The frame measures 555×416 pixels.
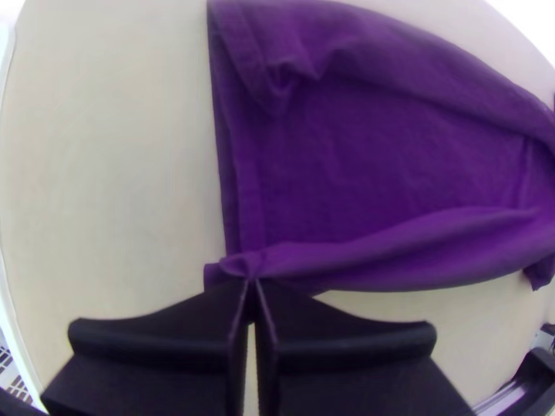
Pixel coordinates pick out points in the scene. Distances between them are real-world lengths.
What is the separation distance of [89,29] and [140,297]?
0.787 feet

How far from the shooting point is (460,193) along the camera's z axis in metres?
0.221

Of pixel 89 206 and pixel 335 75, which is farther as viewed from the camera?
pixel 335 75

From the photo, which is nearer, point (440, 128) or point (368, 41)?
point (368, 41)

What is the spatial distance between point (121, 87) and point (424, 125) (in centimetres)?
26.0

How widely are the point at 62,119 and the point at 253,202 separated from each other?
0.173m

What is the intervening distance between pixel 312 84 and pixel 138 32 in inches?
5.92

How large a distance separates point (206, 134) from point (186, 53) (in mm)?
70

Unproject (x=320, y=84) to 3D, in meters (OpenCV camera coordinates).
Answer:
(0.035, -0.096, 0.190)

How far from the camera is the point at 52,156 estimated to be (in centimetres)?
15.5

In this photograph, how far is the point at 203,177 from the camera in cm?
18.1

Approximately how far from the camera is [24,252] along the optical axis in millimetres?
152

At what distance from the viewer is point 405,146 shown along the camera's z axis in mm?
209

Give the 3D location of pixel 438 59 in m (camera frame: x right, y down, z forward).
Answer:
(0.165, -0.147, 0.199)

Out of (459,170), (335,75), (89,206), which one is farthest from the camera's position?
(459,170)

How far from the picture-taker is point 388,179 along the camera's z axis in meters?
0.208

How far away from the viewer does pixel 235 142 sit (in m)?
0.178

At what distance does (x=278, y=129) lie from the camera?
0.187m

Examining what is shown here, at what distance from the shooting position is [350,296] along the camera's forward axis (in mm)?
210

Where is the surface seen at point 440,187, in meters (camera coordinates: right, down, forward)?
(0.155, -0.020, 0.217)

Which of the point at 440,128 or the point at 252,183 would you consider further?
the point at 440,128

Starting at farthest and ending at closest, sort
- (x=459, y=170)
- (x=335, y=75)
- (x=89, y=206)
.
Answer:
(x=459, y=170) > (x=335, y=75) > (x=89, y=206)

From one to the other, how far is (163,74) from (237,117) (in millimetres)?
69
